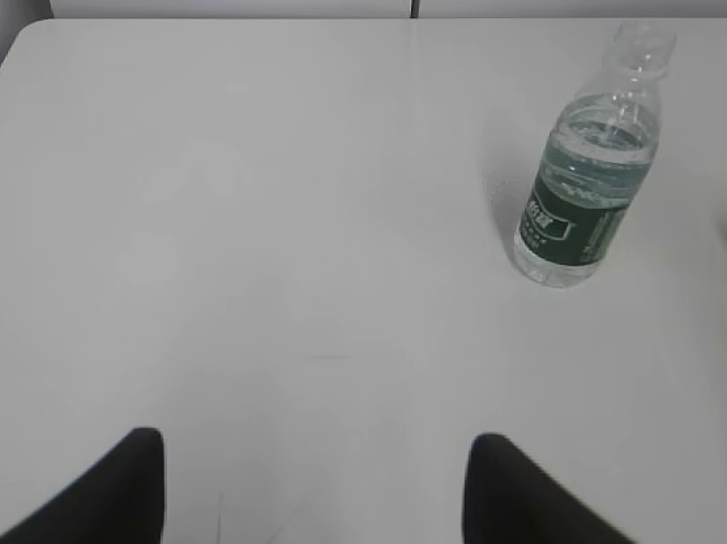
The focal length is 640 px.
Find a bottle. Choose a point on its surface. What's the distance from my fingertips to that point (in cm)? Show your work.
Where the fingertips would meet: pixel (324, 481), depth ≈ 12.0 cm
Bottle: pixel (585, 175), depth ≈ 37.5 cm
Ahead = object depth - fingertip depth = 37.5 - 12.0 = 25.5 cm
Right of the fingertips ≈ 15.7 cm
Down from the fingertips ≈ -10.3 cm
Total distance = √(ahead² + right² + down²) = √(25.5² + 15.7² + (-10.3)²) = 31.7 cm
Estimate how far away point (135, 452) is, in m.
0.104
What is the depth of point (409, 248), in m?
0.463
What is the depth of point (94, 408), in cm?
38.3
